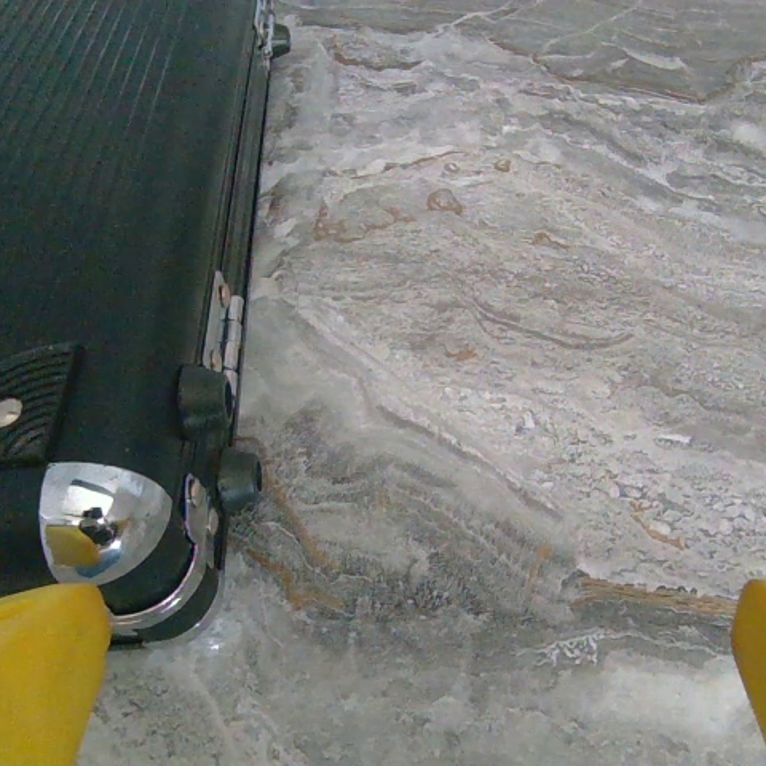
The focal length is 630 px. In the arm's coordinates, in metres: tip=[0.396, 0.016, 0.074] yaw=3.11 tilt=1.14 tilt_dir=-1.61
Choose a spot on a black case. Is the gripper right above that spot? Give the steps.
Black case: at (75, 139)
Going straight down, the gripper lands at: (414, 707)
Gap right in the image ~ -0.085 m
Gap up in the image ~ 0.110 m
Image right, in the arm's axes = (cos(yaw), sin(yaw)) = (cos(3.11), sin(3.11)) = (-1.000, 0.032)
Image up, in the arm's axes = (-sin(yaw), cos(yaw)) = (-0.032, -1.000)
Move = gap right * image right + gap up * image up = -0.085 * (-1.000, 0.032) + 0.110 * (-0.032, -1.000) = (0.081, -0.113) m
New position = tip + move = (0.396, 0.016) + (0.081, -0.113) = (0.477, -0.097) m
Length of the move = sqrt(0.081**2 + (-0.113)**2) = 0.139 m
Lined up (within 0.02 m)? 0.139 >= 0.02, so no
